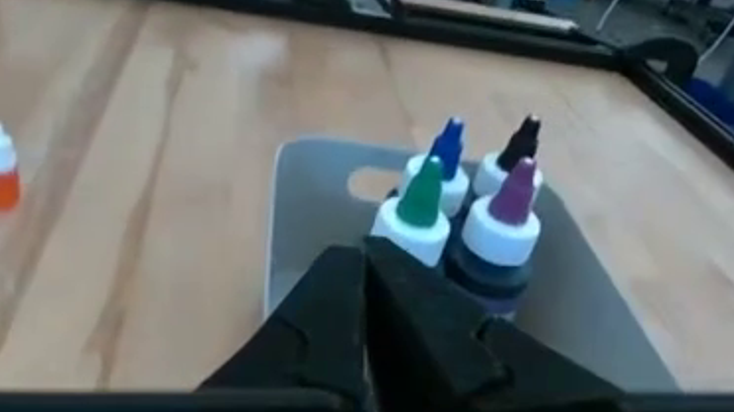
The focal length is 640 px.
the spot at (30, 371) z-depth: 25.7cm
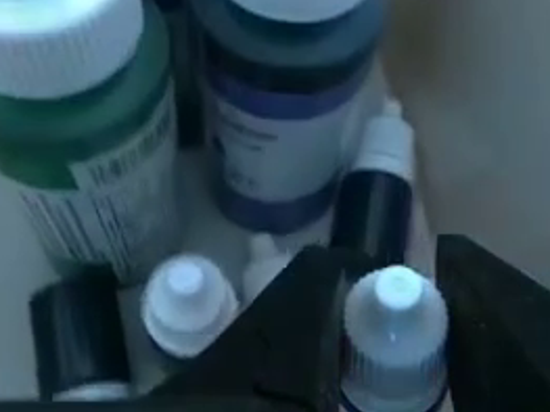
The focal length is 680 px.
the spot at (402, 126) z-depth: 16.6cm
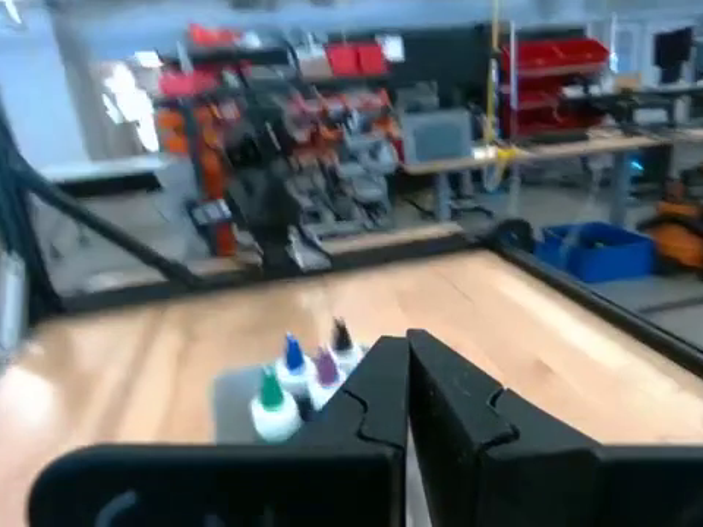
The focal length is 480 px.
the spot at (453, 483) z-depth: 7.1cm
